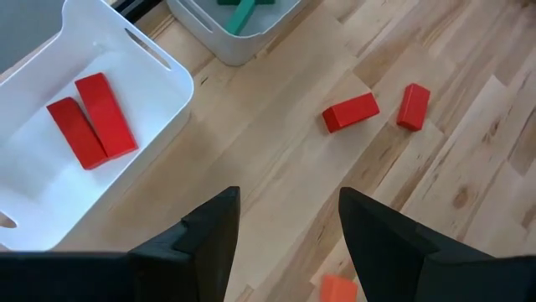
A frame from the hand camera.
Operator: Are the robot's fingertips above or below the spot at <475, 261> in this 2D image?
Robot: above
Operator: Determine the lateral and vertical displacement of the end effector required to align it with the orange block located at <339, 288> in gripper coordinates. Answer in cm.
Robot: 6.7 to the right / 18.7 down
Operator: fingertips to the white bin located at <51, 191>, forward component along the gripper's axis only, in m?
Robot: 0.151
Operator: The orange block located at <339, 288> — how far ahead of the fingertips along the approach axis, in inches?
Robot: 5.3
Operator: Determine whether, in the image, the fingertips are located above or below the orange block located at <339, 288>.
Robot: above
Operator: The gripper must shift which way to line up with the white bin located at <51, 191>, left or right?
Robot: left
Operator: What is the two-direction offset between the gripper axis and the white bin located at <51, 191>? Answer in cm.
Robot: 23.7 to the left / 7.7 down
